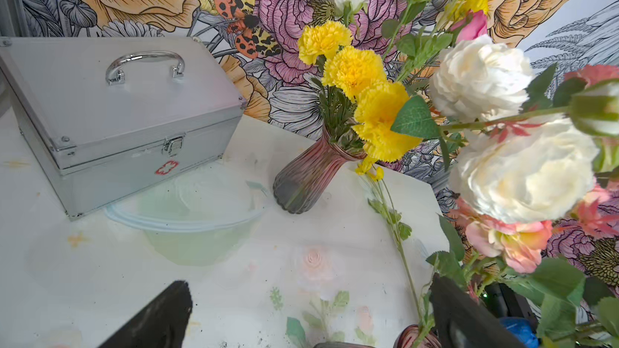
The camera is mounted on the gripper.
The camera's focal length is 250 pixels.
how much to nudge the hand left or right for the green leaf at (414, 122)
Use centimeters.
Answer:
right 7.9 cm
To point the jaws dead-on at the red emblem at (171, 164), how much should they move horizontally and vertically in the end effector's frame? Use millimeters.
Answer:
left 233 mm; down 112 mm
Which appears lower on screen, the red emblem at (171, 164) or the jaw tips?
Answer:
the jaw tips
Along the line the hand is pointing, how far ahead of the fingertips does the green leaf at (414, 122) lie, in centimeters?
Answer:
approx. 12.3 cm
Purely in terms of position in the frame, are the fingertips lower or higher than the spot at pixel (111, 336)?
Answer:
higher
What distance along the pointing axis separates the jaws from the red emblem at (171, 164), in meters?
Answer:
approx. 0.296 m
